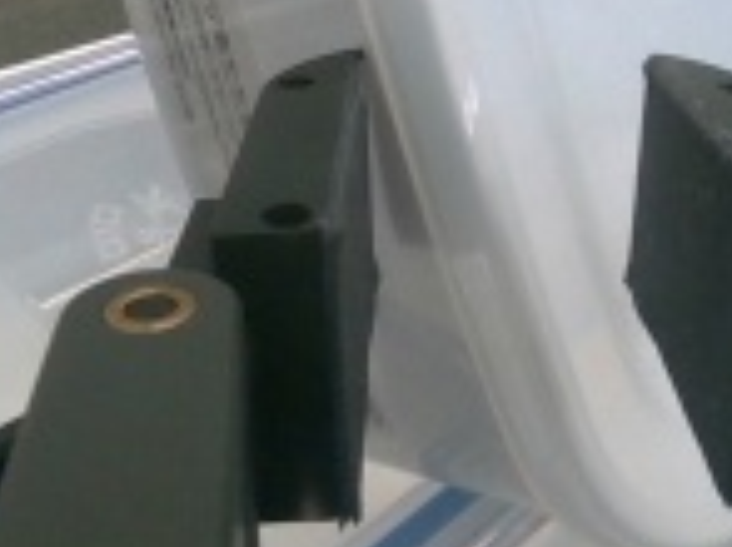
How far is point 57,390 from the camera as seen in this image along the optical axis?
0.069 metres

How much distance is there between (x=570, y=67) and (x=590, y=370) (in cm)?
3.8

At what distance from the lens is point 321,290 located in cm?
8.5

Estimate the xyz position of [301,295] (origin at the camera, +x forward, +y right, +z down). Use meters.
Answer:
(0.085, -0.005, 0.002)

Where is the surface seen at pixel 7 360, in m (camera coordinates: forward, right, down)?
(0.170, -0.054, 0.013)

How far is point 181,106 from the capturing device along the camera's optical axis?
0.181 metres

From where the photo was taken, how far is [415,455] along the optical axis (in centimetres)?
16.4

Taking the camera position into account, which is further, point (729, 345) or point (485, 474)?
point (485, 474)

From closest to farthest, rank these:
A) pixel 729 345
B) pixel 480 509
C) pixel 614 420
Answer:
1. pixel 729 345
2. pixel 614 420
3. pixel 480 509

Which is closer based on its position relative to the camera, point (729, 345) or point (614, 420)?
point (729, 345)

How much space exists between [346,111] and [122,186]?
0.330 feet

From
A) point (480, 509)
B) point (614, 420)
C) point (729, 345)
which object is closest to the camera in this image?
point (729, 345)

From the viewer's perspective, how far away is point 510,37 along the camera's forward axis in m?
0.121

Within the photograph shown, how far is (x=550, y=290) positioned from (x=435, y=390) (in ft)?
0.101

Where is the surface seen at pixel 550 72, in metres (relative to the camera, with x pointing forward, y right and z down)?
(0.129, 0.022, -0.025)

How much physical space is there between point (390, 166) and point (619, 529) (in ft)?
0.184

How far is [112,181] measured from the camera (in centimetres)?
19.7

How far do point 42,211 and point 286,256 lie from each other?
0.119m

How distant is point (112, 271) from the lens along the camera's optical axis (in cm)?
18.4

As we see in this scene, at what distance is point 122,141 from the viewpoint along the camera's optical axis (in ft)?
0.667

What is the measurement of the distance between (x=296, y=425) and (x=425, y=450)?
0.251 feet

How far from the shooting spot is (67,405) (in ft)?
0.223

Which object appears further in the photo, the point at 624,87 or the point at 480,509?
the point at 480,509
